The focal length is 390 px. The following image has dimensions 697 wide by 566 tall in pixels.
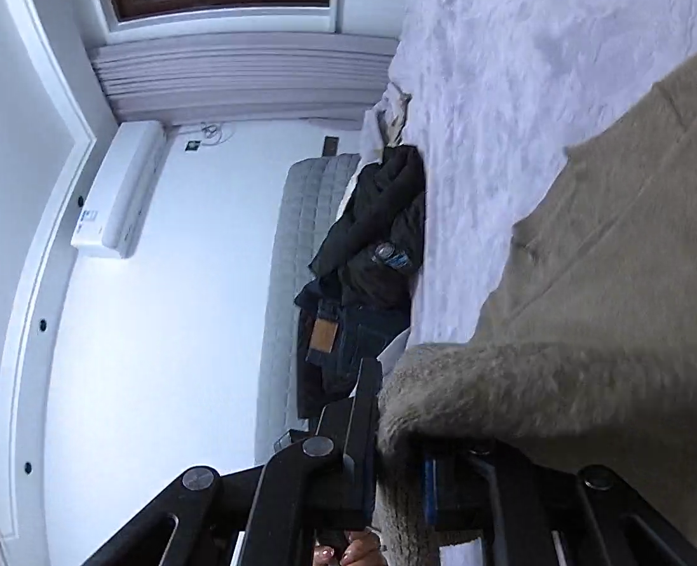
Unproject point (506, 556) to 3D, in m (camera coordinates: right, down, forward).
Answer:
(0.023, 0.043, 0.047)

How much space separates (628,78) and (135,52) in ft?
7.936

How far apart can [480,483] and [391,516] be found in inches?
1.24

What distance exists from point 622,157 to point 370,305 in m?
0.764

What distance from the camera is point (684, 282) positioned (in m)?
0.141

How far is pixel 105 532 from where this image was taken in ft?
4.303

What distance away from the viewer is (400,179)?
841 millimetres

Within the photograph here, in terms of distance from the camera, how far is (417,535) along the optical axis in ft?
0.293

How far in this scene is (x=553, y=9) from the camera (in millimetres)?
235

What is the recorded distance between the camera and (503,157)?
1.310ft

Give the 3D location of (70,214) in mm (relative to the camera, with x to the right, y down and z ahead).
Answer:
(-1581, -364, 1773)

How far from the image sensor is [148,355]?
1703 millimetres

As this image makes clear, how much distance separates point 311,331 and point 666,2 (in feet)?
3.496

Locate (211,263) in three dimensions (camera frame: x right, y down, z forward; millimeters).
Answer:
(-703, -97, 1924)

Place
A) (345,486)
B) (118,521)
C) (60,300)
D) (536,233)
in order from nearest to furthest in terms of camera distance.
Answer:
(345,486) < (536,233) < (118,521) < (60,300)

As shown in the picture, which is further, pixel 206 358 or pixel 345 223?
pixel 206 358

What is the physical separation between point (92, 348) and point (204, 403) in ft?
2.238

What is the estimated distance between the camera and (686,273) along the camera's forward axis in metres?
0.140

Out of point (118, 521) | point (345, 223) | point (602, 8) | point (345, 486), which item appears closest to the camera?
point (345, 486)

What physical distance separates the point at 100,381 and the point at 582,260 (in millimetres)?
2026

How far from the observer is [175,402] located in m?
1.632

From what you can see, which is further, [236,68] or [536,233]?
[236,68]

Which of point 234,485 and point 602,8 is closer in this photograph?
point 234,485
